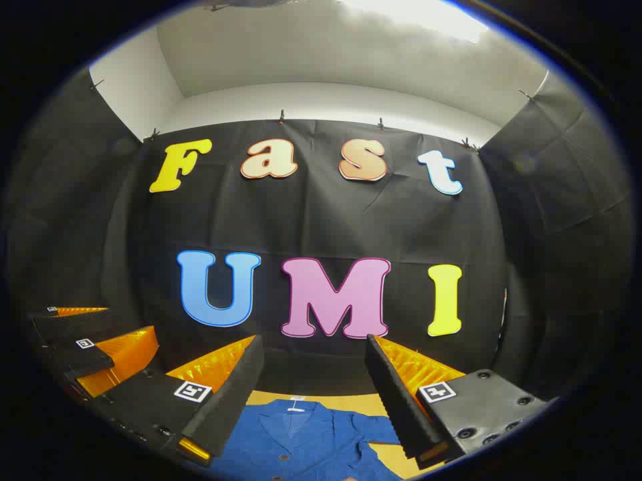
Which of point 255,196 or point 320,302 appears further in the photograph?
point 255,196

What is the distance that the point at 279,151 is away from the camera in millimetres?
882

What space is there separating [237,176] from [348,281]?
651 mm

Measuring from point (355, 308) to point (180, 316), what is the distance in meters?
0.648

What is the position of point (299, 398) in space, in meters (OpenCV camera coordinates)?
(-0.072, 0.673, 0.598)

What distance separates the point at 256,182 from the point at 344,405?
103.9cm

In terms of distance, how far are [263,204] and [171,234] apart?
406 millimetres

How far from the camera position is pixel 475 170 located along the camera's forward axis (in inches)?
37.39

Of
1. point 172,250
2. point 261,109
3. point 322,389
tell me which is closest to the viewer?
point 322,389

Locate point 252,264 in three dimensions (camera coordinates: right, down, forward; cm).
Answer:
(-23.5, 9.2, 70.9)

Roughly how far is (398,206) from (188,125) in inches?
54.04

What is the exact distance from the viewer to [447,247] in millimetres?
750

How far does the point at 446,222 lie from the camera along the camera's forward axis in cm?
79.3

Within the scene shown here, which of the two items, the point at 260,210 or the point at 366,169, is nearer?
the point at 260,210

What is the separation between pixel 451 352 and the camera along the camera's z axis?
2.031 ft

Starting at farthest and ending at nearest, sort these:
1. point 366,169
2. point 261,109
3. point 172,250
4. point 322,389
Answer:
point 261,109, point 366,169, point 172,250, point 322,389

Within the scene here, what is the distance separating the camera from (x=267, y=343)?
645 mm

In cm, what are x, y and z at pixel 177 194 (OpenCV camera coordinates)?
(-61.3, -23.0, 75.8)

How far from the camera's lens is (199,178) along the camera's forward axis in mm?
795

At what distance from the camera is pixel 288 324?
2.146 feet

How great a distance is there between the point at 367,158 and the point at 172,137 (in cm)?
102.0

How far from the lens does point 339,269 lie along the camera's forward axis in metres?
0.702

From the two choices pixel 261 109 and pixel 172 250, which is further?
pixel 261 109
